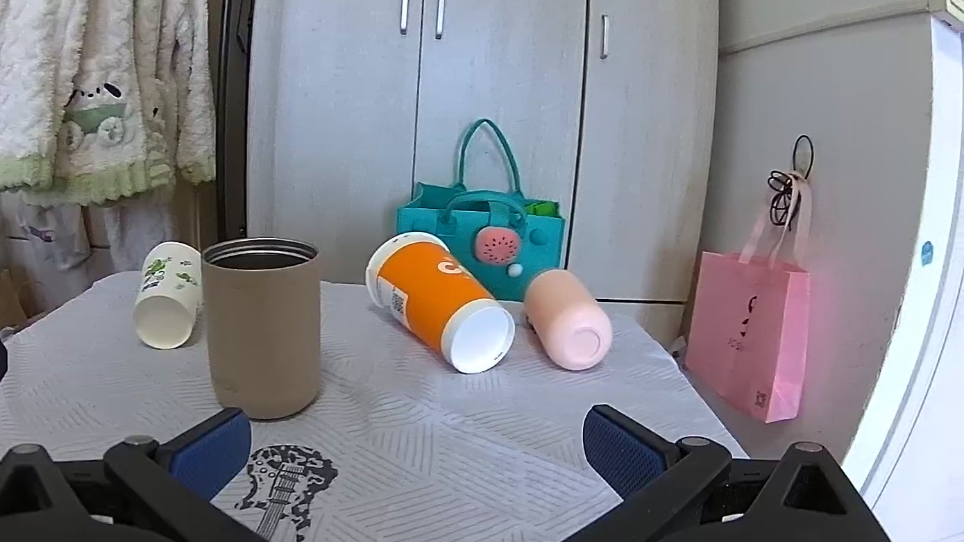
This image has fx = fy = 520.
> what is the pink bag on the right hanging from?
The pink bag is hanging from a black hook or loop on the wall.
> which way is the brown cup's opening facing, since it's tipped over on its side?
The brown cup isn't tipped over; it's standing upright with its opening facing up.
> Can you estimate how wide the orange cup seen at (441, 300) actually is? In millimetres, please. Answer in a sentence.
The width of the orange cup seen at (441, 300) is 68 mm.
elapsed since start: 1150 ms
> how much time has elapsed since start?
1150 ms
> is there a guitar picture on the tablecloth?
yes, a black one
